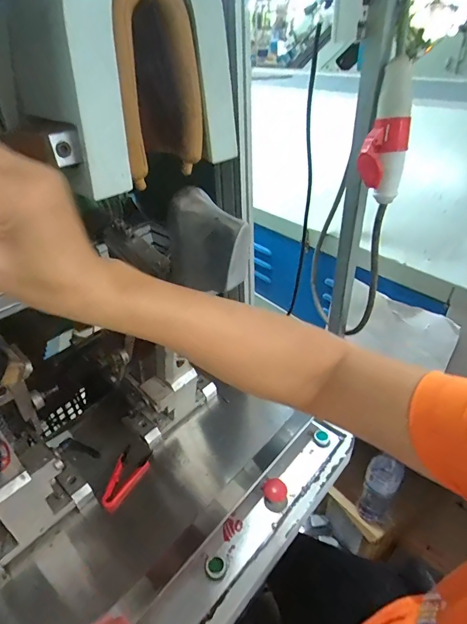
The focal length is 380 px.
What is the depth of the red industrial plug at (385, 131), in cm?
59.7
